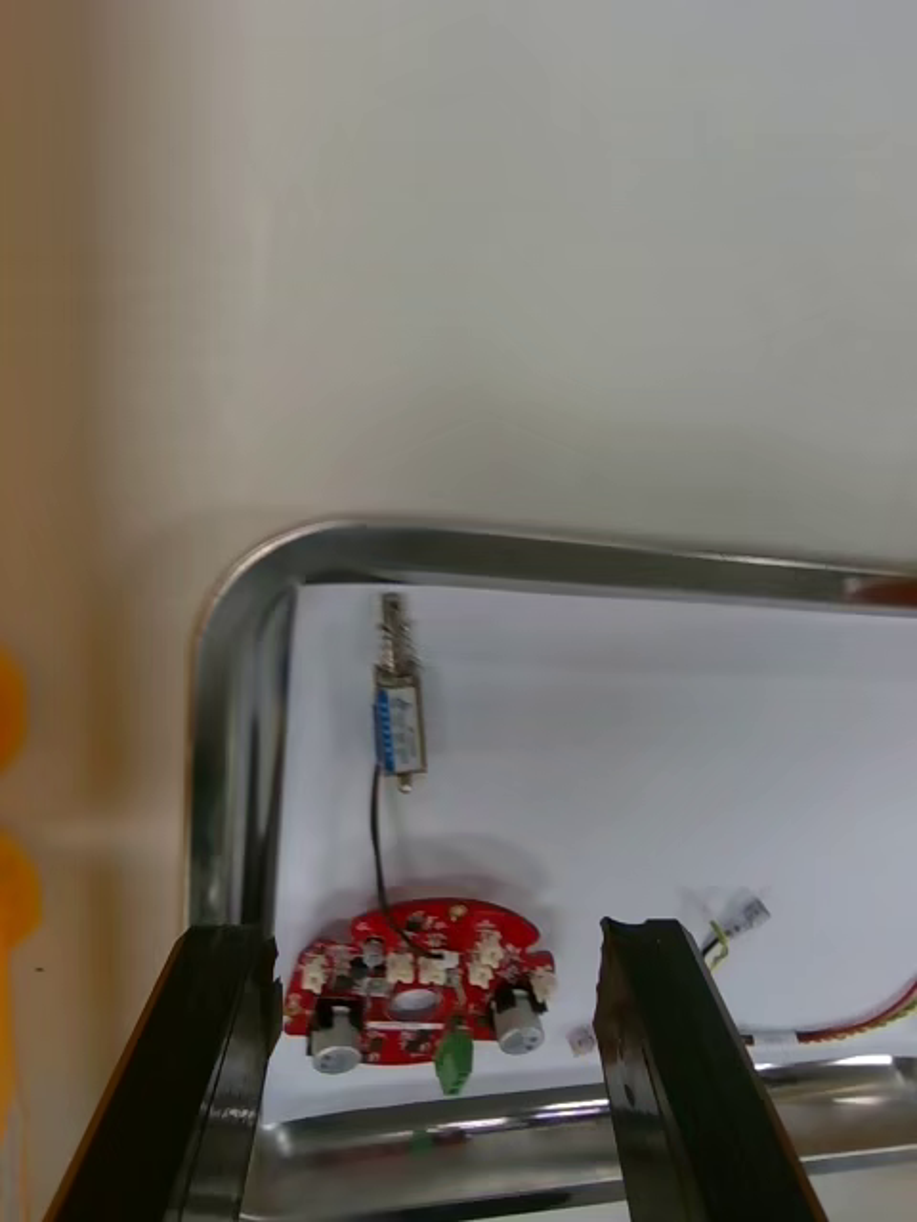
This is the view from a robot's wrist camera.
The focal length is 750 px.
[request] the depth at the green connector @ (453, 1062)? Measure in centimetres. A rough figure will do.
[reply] About 27 centimetres.
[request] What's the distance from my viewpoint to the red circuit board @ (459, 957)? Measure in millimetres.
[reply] About 250 millimetres.
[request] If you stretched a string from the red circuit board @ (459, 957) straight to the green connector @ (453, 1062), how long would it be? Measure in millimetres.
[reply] About 49 millimetres.
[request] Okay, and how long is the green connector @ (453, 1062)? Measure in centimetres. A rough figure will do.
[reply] About 2 centimetres.
